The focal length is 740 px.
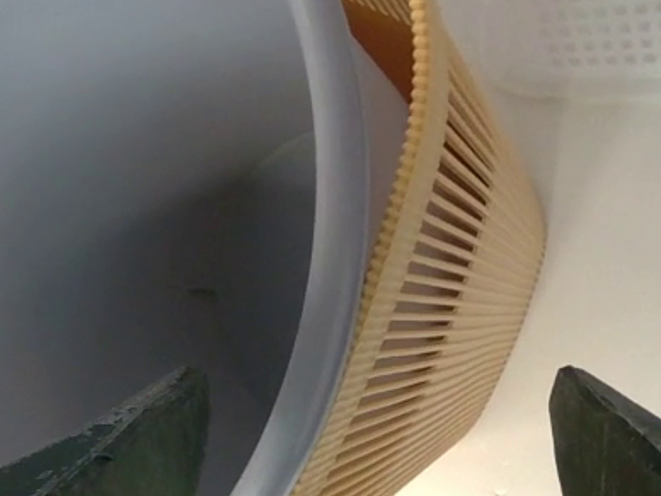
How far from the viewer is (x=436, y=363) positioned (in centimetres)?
25.7

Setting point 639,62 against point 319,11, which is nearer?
point 319,11

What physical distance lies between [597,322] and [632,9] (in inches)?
6.76

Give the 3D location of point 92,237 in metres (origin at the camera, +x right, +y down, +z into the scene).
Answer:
(-0.117, -0.005, 0.376)

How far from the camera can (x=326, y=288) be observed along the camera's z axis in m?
0.161

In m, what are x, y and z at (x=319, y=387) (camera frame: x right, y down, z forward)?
(-0.002, 0.030, 0.159)

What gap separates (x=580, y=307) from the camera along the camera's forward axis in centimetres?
42.3

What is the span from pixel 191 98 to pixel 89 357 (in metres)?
0.136

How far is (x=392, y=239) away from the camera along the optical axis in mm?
164

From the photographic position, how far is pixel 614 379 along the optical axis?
1.337ft

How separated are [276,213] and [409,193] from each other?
281 millimetres

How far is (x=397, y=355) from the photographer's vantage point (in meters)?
0.209

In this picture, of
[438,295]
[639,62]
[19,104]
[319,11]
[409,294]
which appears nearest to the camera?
[319,11]

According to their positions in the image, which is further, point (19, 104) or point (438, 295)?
point (19, 104)

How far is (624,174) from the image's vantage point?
0.421 meters

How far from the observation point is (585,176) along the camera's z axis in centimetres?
43.2

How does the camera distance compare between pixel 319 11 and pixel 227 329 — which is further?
pixel 227 329

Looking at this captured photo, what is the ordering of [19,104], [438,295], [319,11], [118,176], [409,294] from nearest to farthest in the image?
[319,11]
[409,294]
[438,295]
[19,104]
[118,176]

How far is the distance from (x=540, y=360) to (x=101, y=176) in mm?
265

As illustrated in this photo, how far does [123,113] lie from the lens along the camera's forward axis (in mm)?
346

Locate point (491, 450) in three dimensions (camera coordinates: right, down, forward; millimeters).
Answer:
(99, 124, 437)

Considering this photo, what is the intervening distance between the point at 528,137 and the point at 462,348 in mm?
208

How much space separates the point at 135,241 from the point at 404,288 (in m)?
0.234
